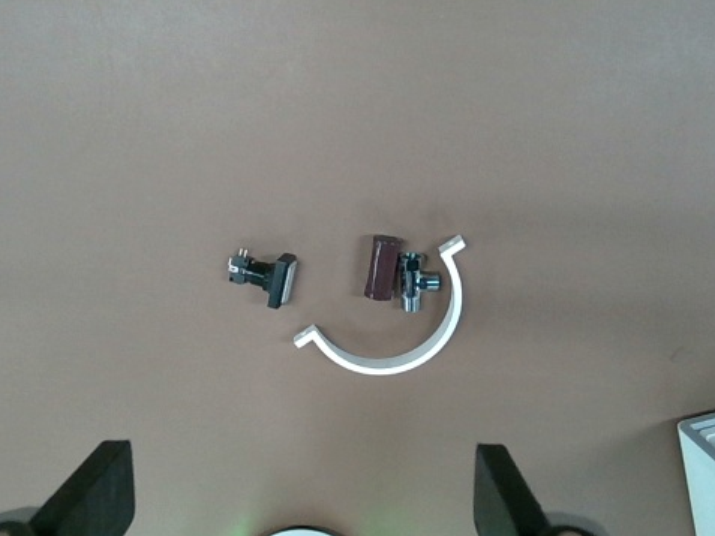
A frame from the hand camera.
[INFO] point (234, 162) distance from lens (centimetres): 56
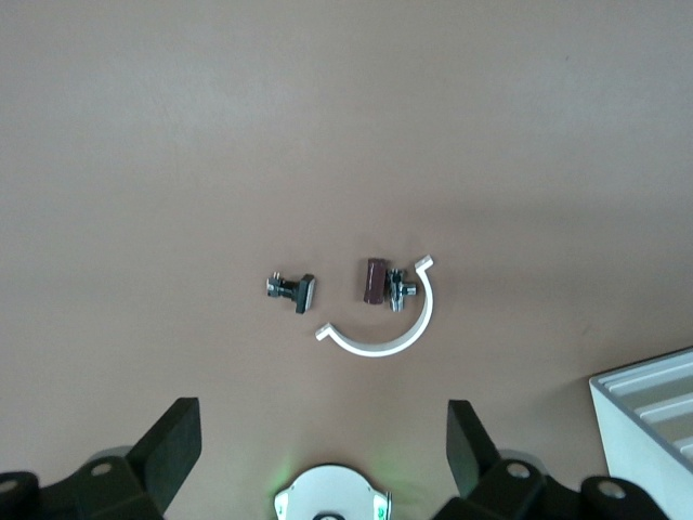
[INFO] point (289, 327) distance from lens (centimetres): 62
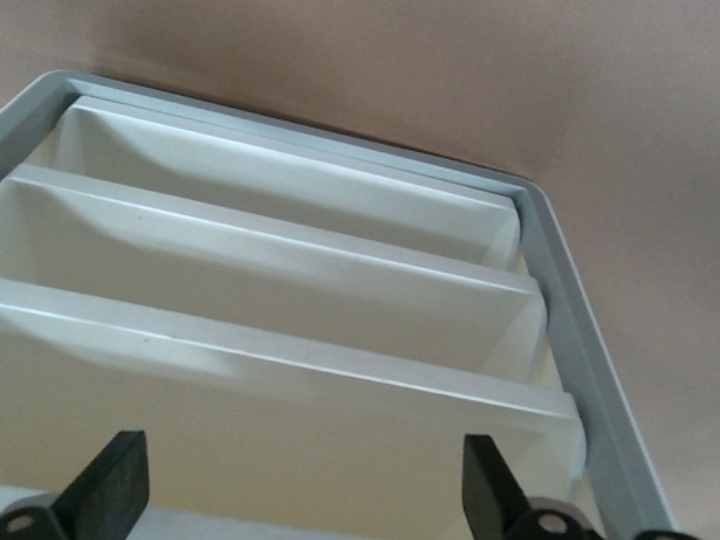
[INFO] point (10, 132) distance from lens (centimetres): 23
